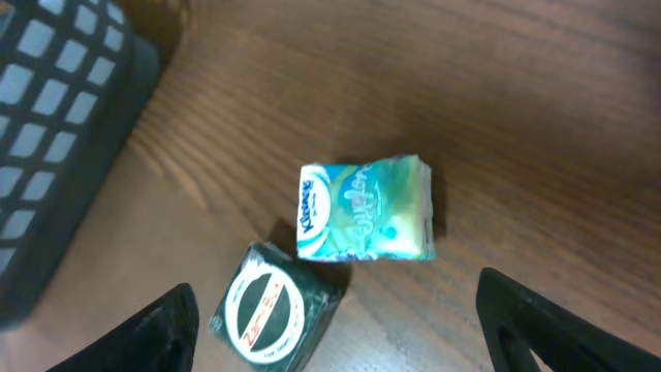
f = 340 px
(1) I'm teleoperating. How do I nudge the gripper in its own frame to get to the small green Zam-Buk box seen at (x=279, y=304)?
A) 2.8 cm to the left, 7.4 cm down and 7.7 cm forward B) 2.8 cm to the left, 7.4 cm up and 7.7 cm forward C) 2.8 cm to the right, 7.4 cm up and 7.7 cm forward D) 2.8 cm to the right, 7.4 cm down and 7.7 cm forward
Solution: A) 2.8 cm to the left, 7.4 cm down and 7.7 cm forward
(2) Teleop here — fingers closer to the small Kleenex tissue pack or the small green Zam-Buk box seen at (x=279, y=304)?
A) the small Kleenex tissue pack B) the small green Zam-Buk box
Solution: A) the small Kleenex tissue pack
